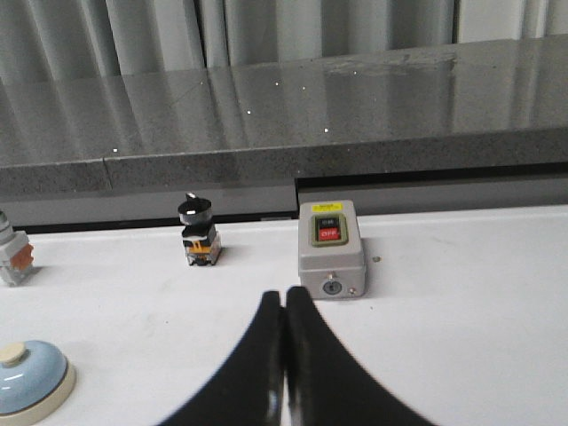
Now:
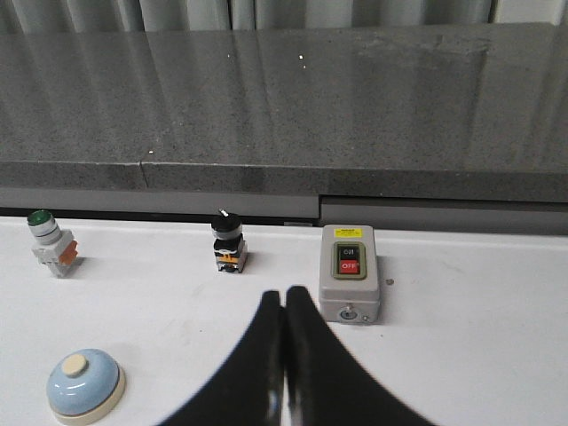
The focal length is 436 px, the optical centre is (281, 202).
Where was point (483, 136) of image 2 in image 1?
[458, 112]
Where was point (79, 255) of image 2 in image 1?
[36, 262]
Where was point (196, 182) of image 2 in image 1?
[163, 176]
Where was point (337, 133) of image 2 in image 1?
[310, 123]
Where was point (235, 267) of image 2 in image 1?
[207, 259]
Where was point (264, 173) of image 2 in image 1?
[234, 159]
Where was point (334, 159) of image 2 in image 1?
[307, 140]
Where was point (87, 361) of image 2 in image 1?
[27, 350]
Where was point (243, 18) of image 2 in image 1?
[217, 58]
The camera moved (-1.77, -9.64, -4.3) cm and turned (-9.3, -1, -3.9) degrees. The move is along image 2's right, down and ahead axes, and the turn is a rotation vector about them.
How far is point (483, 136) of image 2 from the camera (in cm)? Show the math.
Same point in image 1: (458, 112)
Lens distortion: small
Without the rotation = (458, 112) rotated by (9.3, 1, 3.9) degrees = (484, 48)
Disparity in y = 48 - 136 = -88 px
Pixels from centre = 48 - 202 = -154 px
Depth = (focal length * move down - pixels from centre * move ahead) / disparity = (436 * (-9.64) - (-154) * (-4.3)) / (-88) = (-4203.04 - 662.2) / (-88) = -4865.24 / (-88) = 55.3 cm
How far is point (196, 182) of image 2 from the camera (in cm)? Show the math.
Same point in image 1: (163, 176)
Lens distortion: small
Without the rotation = (163, 176) rotated by (9.3, 1, 3.9) degrees = (173, 96)
Disparity in y = 96 - 182 = -86 px
Pixels from centre = 96 - 202 = -106 px
Depth = (focal length * move down - pixels from centre * move ahead) / disparity = (436 * (-9.64) - (-106) * (-4.3)) / (-86) = (-4203.04 - 455.8) / (-86) = -4658.84 / (-86) = 54.2 cm
